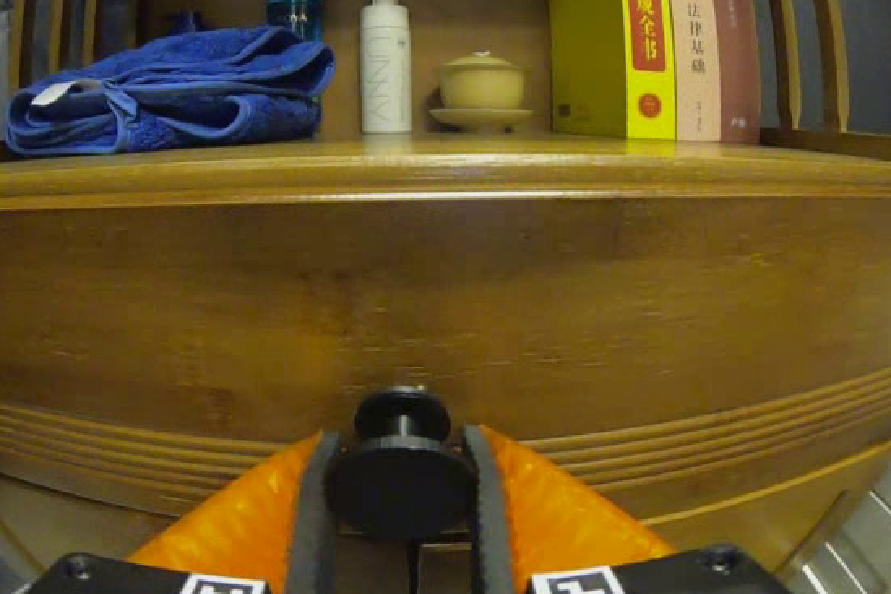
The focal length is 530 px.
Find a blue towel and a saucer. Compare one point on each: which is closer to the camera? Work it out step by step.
Blue towel: pixel (218, 85), depth: about 23.7 cm
Saucer: pixel (463, 117), depth: about 42.9 cm
Compare the depths: 23.7 < 42.9
Closer: blue towel
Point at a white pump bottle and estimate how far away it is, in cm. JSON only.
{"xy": [383, 20], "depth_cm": 43.2}
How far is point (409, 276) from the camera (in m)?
0.134
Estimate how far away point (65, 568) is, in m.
0.058
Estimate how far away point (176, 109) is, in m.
0.236
